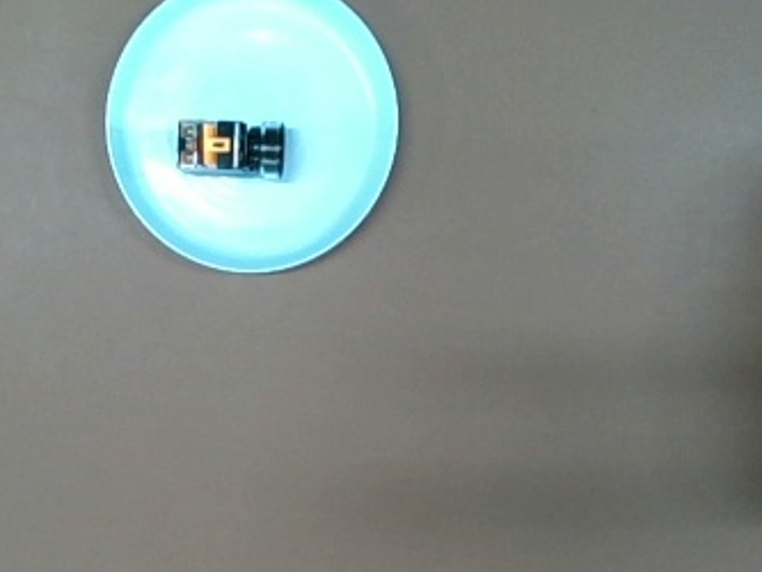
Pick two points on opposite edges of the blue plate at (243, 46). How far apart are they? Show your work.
Physical span ≈ 18.3 cm
Edge pixels: (108, 121), (397, 121)
Apparent span = 397 - 108 = 289 px
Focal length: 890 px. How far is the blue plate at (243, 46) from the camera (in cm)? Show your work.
Distance = focal length · physical span / apparent span = 890 · 18.3 / 289 = 56.4 cm
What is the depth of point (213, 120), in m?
0.57
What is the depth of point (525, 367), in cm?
59.5
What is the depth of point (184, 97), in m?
0.57
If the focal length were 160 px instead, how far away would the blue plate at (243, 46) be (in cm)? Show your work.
Distance = focal length · physical span / apparent span = 160 · 18.3 / 289 = 10.1 cm
